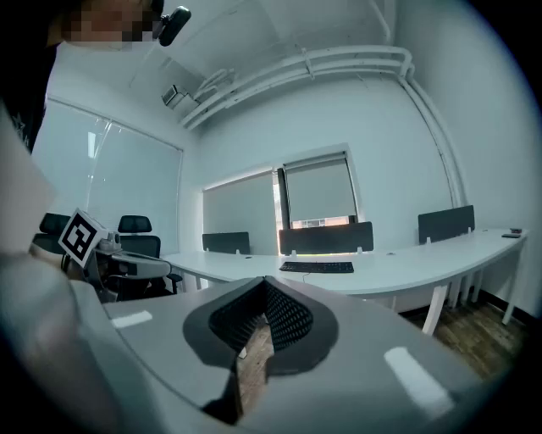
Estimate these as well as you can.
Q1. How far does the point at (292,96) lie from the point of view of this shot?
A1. 1.306 meters

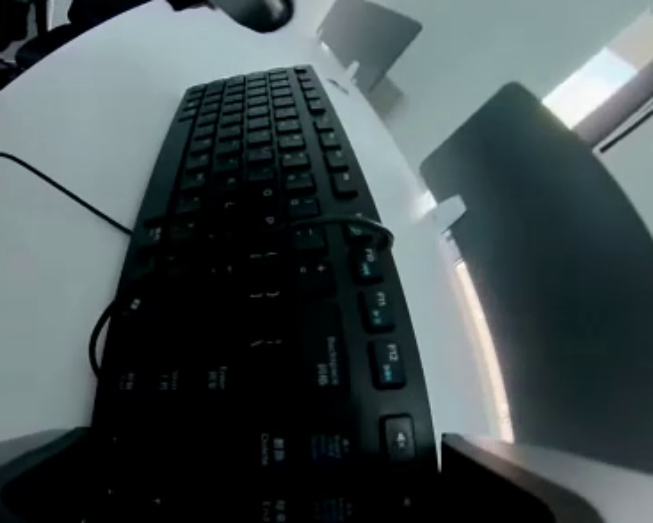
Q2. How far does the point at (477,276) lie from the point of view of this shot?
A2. 0.383 meters

